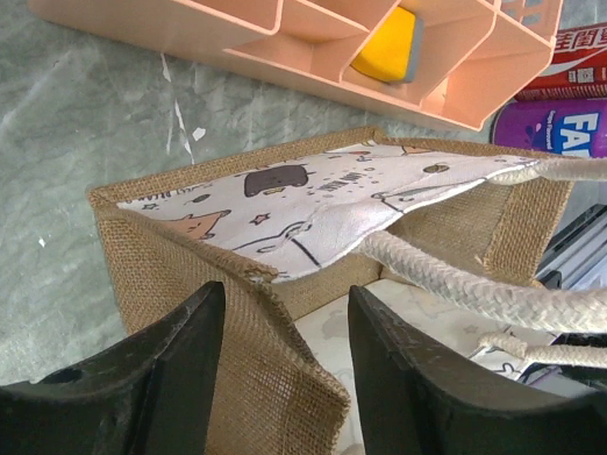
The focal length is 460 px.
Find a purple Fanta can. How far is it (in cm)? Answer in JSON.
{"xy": [584, 126], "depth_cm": 38.6}
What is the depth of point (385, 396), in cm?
8.2
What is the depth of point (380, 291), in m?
0.357
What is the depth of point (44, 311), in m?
0.240
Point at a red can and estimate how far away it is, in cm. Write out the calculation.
Location: (601, 61)
Endpoints: (588, 26), (590, 97)
Apparent size = sqrt((590 - 588)**2 + (97 - 26)**2) = 71 px
Physical size ~ 6.0 cm
Depth = focal length * physical size / apparent size = 460 * 6.0 / 71 = 38.9 cm
